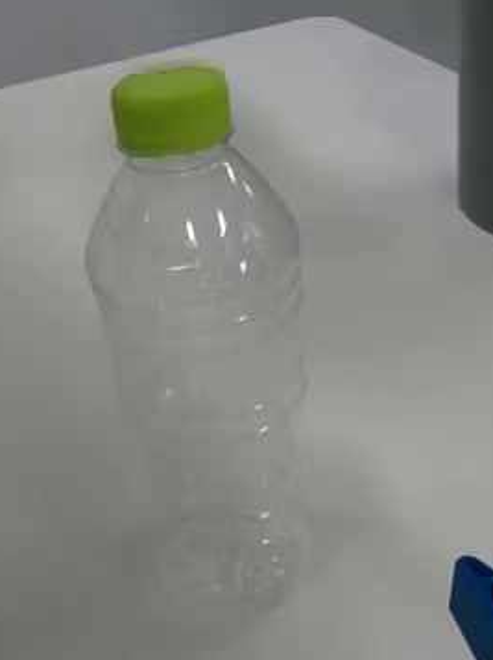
range to the yellow-green cap at pixel [172, 111] (millimetres)	183
farther from lens, the point at [466, 80] or the point at [240, 246]	point at [466, 80]
camera-to-point at [198, 106] distance (millimetres)	184
closest between the point at [91, 550] and the point at [464, 171]	point at [91, 550]
the point at [213, 313] distance from viewpoint (millimetres)	200
the point at [309, 24] distance from lens (millimetres)	965
